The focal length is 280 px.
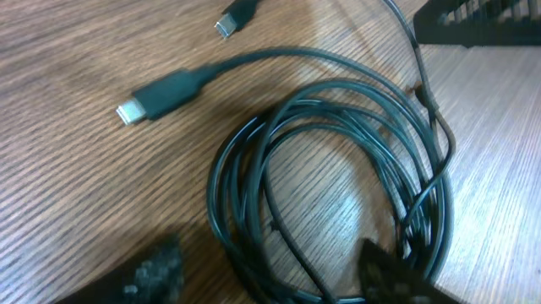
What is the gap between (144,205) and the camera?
9.9 centimetres

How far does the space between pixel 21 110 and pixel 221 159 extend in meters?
0.068

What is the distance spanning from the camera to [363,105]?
0.166 m

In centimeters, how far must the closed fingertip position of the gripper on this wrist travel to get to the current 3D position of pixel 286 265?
3.0

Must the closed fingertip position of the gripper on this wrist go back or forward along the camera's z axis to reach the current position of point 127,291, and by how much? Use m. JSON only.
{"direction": "back", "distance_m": 0.032}

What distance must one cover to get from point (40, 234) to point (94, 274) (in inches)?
0.80

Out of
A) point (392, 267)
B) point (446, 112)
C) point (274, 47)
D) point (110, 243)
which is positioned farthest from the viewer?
point (446, 112)

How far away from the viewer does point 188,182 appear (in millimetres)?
108

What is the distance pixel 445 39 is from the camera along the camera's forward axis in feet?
0.409

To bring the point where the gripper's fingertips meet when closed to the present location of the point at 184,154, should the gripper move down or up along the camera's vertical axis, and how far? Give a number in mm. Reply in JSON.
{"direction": "up", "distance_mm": 33}

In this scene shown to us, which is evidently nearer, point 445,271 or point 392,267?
point 392,267

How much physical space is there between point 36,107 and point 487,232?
270 mm

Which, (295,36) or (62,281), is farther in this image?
(295,36)

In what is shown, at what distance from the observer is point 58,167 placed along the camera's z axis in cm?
9.0

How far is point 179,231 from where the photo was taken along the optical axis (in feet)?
0.336

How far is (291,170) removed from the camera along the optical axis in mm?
132

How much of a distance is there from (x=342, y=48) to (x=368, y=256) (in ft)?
0.423

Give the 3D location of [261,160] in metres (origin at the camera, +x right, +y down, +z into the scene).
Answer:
(-0.004, 0.003, 0.117)

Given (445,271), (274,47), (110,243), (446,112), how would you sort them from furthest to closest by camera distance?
(446,112) → (445,271) → (274,47) → (110,243)

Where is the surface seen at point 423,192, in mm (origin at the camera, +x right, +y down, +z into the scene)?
(87, 23, 156)

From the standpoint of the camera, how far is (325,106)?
0.475ft

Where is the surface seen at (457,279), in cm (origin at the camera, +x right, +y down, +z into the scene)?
(11.8, 8.0, 17.1)

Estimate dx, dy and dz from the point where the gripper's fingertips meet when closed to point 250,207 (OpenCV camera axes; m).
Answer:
(-0.007, -0.012, 0.016)

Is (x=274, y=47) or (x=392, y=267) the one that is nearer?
(x=392, y=267)

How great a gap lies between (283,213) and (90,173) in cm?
7.7

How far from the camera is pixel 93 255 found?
0.089m
